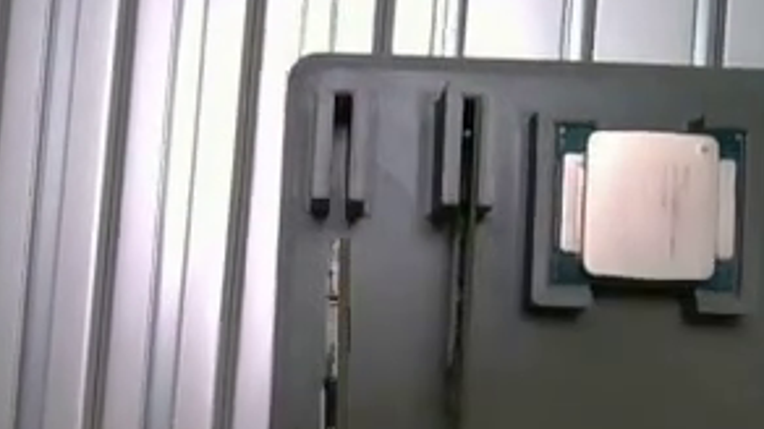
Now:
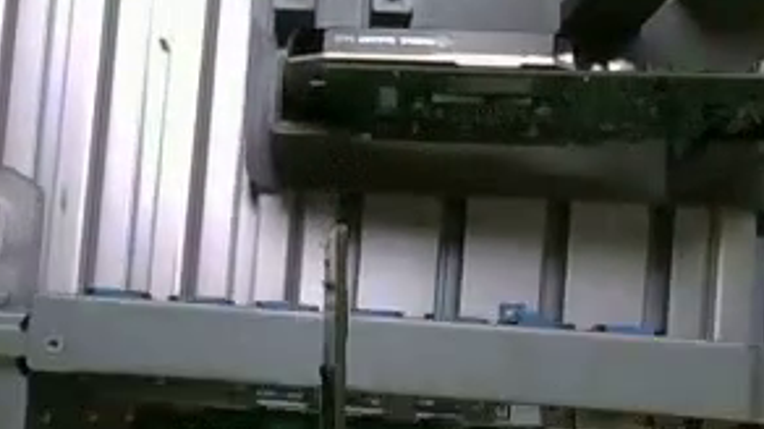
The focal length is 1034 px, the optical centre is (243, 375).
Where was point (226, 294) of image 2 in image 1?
out of view
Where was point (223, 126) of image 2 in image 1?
out of view
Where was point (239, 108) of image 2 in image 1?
out of view
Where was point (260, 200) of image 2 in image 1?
out of view
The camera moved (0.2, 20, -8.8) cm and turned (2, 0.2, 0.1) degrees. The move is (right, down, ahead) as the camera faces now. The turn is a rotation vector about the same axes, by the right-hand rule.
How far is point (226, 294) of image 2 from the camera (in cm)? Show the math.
Match in image 1: out of view, so can't triangulate
Estimated depth ≈ 39.6 cm
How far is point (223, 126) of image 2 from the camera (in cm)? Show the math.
Match in image 1: out of view, so can't triangulate
Estimated depth ≈ 40.0 cm
